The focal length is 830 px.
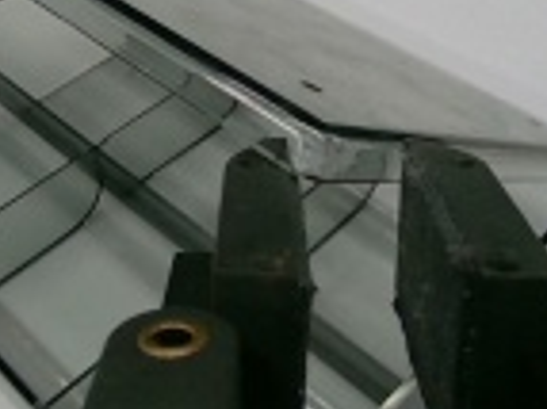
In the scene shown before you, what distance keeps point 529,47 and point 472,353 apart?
242 millimetres

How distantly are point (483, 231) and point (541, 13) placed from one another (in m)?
0.252

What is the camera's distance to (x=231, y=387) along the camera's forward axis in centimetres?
6.5

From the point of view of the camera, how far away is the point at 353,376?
0.206 meters

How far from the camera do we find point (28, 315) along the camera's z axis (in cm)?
23.0

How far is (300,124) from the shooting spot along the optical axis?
93mm

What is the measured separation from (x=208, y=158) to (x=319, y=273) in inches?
2.33

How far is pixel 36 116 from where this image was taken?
0.257m

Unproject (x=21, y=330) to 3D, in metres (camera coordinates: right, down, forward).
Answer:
(-0.068, 0.034, 0.227)

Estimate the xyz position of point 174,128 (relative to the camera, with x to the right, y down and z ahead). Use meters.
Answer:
(-0.031, -0.024, 0.260)

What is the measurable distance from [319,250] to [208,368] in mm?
172

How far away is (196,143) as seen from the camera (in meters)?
0.272

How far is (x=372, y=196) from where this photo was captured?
248 millimetres

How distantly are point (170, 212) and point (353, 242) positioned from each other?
5.4 cm

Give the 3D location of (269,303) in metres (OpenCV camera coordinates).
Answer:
(0.000, 0.008, 0.072)

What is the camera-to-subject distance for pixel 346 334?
218mm

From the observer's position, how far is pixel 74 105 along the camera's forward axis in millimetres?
289
